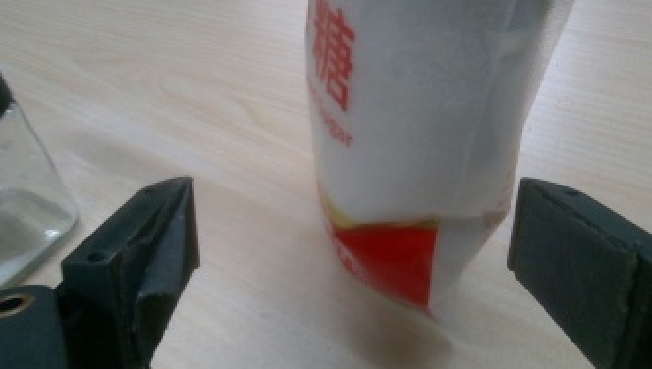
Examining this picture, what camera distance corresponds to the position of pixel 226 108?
28.3 cm

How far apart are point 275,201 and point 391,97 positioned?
0.422 ft

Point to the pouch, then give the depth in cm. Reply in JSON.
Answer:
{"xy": [429, 112], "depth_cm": 9.5}

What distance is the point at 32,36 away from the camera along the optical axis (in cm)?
39.2

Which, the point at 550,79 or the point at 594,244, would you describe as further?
the point at 550,79

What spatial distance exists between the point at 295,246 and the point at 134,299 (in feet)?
0.416

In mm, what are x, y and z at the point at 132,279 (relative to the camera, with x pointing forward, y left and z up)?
(68, 31, -15)

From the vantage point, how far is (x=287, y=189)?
221 mm

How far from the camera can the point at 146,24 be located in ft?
1.291

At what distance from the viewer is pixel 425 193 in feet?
0.366

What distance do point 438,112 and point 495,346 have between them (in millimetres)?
101

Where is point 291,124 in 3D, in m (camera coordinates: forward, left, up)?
(0.264, 0.022, 0.037)

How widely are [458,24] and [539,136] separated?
183 millimetres

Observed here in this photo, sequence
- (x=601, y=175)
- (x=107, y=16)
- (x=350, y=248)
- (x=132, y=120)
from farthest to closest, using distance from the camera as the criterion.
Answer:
(x=107, y=16) > (x=132, y=120) > (x=601, y=175) > (x=350, y=248)

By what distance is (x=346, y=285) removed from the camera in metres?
0.177

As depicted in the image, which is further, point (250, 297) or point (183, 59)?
point (183, 59)

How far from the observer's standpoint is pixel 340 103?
0.353 feet

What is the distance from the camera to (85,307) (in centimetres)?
6.4
